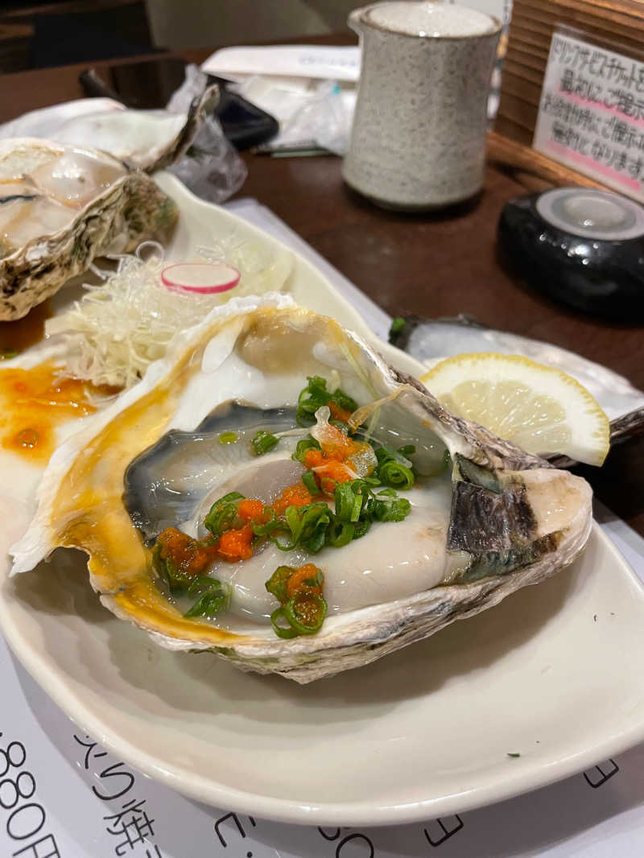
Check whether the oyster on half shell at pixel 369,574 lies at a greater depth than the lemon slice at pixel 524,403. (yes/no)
no
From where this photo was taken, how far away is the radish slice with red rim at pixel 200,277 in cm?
approximately 31.9 cm
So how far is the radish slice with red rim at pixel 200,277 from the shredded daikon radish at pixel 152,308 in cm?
approximately 2.0 cm
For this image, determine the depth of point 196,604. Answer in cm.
approximately 22.1 cm
